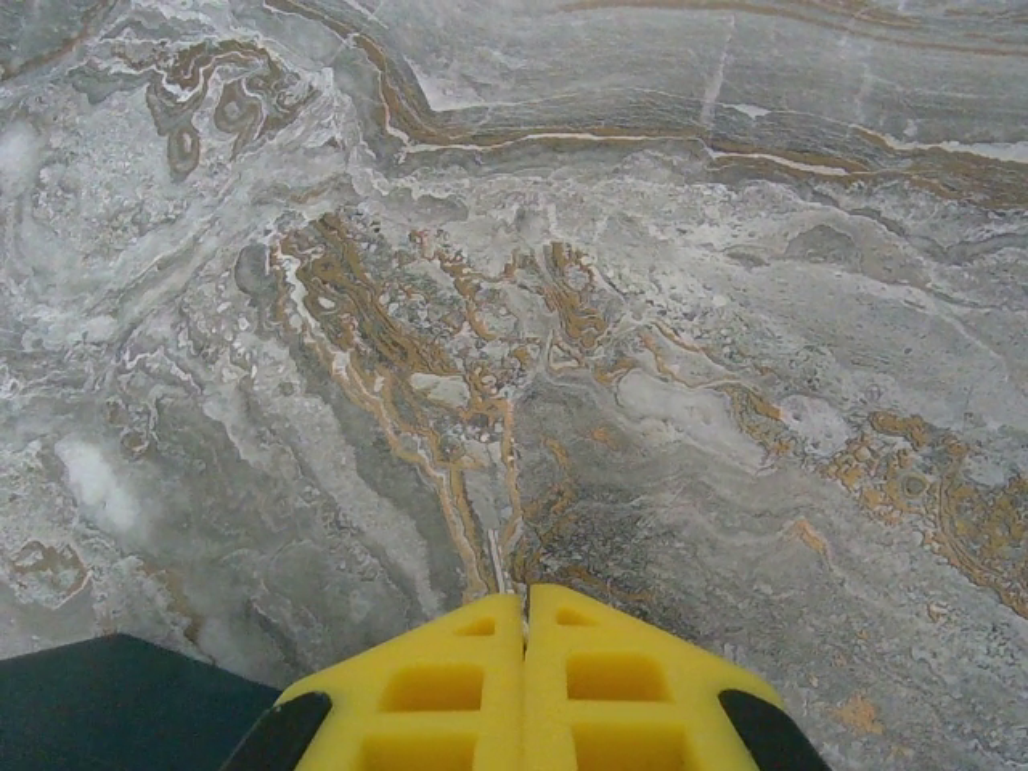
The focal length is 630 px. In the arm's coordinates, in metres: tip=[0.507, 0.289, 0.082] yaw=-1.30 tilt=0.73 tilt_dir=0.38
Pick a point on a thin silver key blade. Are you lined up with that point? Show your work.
Thin silver key blade: pixel (495, 566)
Where the gripper would land if lowered straight down: (547, 599)
Offset right in the picture ≈ -0.012 m
Offset up in the picture ≈ 0.008 m
Picture right, in the arm's axes = (cos(yaw), sin(yaw)) = (cos(-1.30), sin(-1.30)) = (0.267, -0.964)
Picture up, in the arm's axes = (-sin(yaw), cos(yaw)) = (0.964, 0.267)
Move = offset right × picture right + offset up × picture up = -0.012 × (0.267, -0.964) + 0.008 × (0.964, 0.267) = (0.005, 0.014) m
Target = tip + move = (0.507, 0.289) + (0.005, 0.014) = (0.512, 0.303) m
Length of the move = √(0.005² + 0.014²) = 0.015 m
Lined up (within 0.02 m)? 0.015 < 0.02, so yes
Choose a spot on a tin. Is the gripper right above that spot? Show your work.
Tin: pixel (113, 699)
Where the gripper would land if lowered straight down: (547, 599)
Offset right in the picture ≈ -0.095 m
Offset up in the picture ≈ -0.019 m
Picture right, in the arm's axes = (cos(yaw), sin(yaw)) = (cos(-1.30), sin(-1.30)) = (0.267, -0.964)
Picture up, in the arm's axes = (-sin(yaw), cos(yaw)) = (0.964, 0.267)
Move = offset right × picture right + offset up × picture up = -0.095 × (0.267, -0.964) + (-0.019) × (0.964, 0.267) = (-0.044, 0.087) m
Target = tip + move = (0.507, 0.289) + (-0.044, 0.087) = (0.463, 0.376) m
Length of the move = √((-0.044)² + 0.087²) = 0.097 m
Lined up (within 0.02 m)? 0.097 ≥ 0.02, so no
